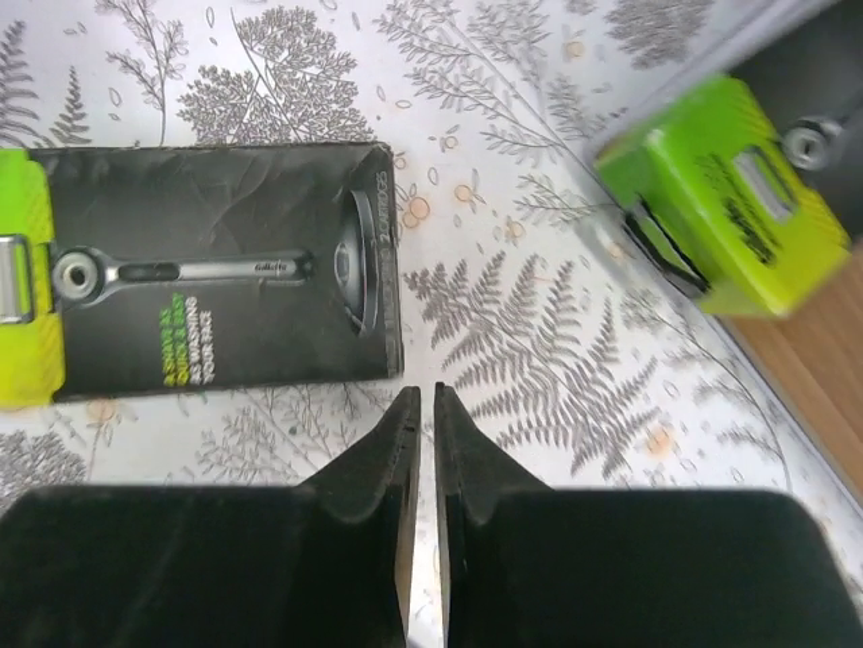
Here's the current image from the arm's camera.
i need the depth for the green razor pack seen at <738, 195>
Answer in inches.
8.7 inches.
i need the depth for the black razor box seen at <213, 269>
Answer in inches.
8.2 inches.
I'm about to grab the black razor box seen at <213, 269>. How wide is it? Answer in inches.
3.7 inches.
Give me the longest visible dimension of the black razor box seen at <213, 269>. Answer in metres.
0.132 metres.
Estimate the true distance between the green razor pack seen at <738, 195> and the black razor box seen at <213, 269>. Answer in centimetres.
21.7 centimetres.
